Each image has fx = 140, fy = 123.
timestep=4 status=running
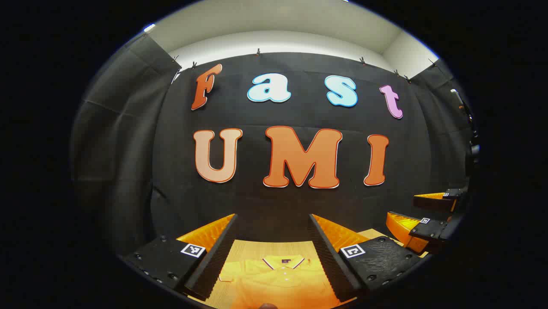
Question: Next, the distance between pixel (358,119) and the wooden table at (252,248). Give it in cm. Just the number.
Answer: 103.5

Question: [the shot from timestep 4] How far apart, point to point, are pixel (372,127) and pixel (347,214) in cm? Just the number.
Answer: 63.3

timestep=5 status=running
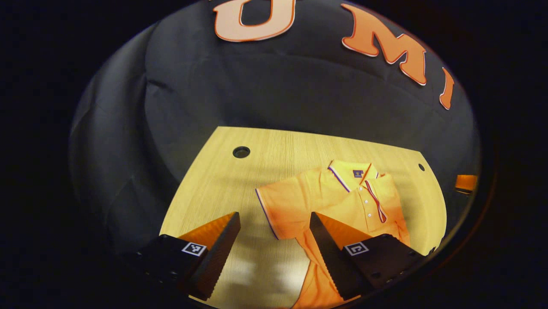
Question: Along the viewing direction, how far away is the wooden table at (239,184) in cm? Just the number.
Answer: 33.2

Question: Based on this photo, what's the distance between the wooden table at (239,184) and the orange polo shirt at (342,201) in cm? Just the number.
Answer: 26.8

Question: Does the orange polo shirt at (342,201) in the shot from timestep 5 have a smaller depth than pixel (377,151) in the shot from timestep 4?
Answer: yes

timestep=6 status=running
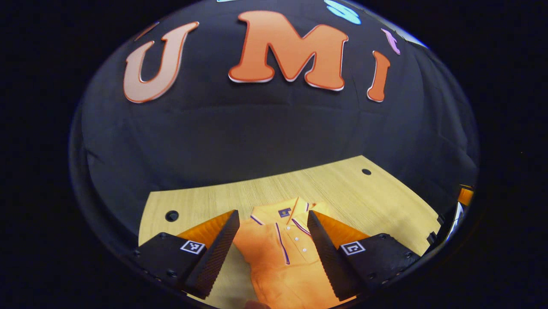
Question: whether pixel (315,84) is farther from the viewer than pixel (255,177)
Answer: no

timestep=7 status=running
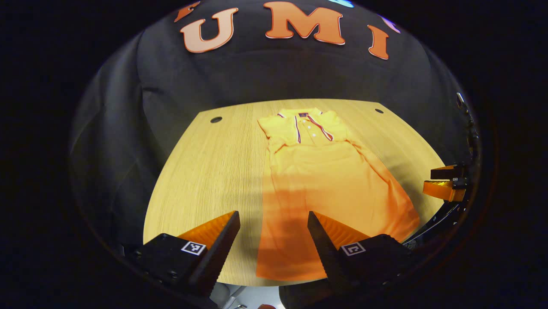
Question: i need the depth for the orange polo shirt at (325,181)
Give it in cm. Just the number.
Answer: 25.2

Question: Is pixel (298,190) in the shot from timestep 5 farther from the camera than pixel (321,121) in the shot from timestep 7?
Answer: no

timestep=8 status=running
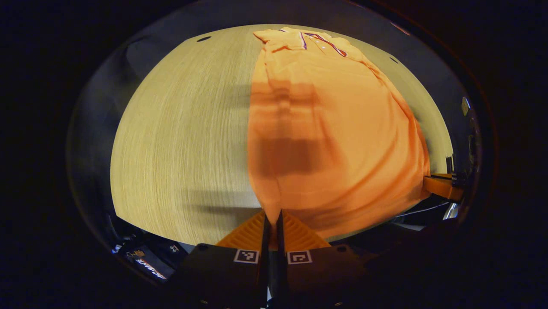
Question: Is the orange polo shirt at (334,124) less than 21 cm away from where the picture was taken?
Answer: yes

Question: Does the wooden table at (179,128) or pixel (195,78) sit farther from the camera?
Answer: pixel (195,78)

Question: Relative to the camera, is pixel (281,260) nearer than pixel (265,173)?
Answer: yes

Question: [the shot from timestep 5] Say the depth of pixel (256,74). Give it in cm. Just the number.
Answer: 38.6

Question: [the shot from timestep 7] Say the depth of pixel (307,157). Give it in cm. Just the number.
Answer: 30.9

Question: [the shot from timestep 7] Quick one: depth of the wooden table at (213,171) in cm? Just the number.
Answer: 30.4

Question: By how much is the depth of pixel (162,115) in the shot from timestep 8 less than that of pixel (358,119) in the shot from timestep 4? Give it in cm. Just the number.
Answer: 54.7

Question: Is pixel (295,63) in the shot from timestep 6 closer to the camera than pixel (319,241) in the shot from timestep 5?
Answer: no

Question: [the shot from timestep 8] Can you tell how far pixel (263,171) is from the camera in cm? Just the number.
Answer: 13.5

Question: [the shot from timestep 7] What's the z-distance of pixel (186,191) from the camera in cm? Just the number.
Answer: 25.5

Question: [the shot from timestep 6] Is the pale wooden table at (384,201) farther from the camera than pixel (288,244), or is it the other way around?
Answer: pale wooden table at (384,201)

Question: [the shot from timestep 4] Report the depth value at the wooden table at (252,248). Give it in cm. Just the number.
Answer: 55.9

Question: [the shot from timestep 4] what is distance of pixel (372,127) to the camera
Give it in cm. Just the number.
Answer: 69.9

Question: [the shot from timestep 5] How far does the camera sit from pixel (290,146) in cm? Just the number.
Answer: 47.2

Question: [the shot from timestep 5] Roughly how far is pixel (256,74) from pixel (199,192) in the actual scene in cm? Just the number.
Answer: 43.8

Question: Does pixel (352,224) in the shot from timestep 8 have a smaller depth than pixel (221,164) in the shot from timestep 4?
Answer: yes

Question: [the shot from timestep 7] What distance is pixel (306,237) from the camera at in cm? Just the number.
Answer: 16.8

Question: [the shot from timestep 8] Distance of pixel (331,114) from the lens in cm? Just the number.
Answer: 15.2

